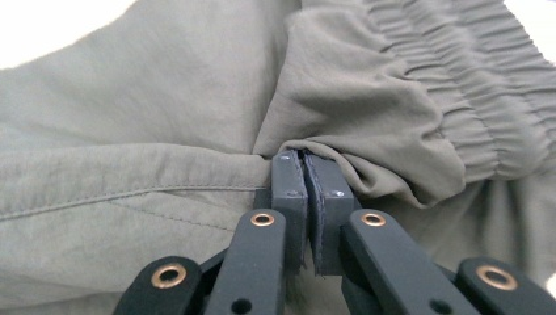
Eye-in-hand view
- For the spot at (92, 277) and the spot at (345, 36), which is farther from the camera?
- the spot at (345, 36)
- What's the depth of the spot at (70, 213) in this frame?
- 0.122 metres
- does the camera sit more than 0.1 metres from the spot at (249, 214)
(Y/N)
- N
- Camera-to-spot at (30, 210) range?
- 0.119 metres
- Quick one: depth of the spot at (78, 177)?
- 0.127 metres
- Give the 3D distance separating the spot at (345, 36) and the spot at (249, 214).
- 0.130 metres
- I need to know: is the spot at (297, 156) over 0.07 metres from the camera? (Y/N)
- Y
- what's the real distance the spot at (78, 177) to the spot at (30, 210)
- 0.021 metres
